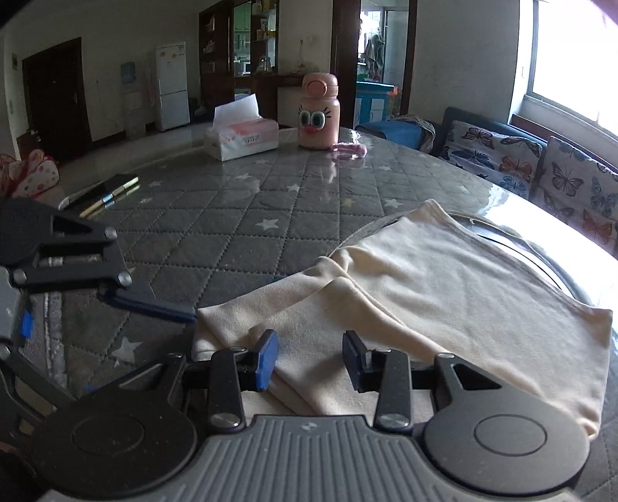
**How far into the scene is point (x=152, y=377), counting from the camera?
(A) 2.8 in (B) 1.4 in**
(A)

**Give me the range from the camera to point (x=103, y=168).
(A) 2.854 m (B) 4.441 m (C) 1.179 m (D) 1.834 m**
(A)

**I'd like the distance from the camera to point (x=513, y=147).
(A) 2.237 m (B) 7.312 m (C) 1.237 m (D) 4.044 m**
(C)

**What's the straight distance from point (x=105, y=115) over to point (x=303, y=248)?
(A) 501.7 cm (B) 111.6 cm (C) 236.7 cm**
(A)

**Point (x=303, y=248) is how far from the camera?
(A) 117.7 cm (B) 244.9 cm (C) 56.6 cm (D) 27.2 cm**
(D)

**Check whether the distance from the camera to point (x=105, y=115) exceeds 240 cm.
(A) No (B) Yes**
(B)

